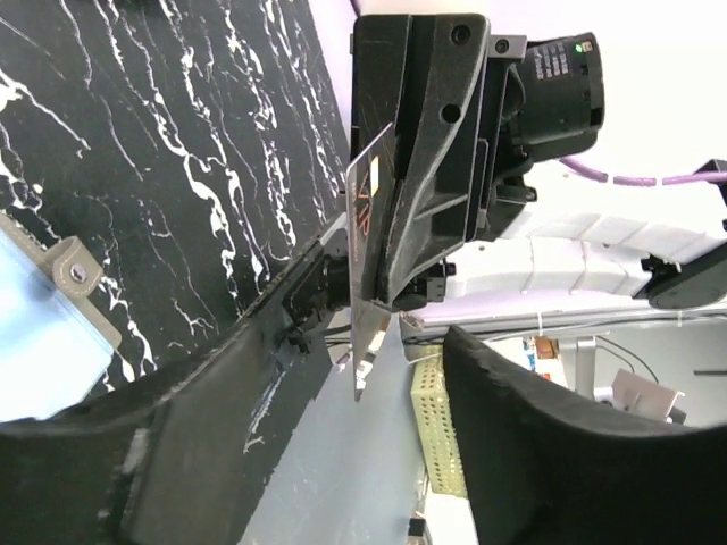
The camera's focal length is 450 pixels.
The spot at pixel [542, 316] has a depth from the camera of 30.4 in.
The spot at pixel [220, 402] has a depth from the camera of 4.2 in.
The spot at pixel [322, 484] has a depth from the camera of 18.2 in.
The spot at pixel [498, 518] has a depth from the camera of 3.6 in.
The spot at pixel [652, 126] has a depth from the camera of 23.7 in.
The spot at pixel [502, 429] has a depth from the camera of 3.4 in.
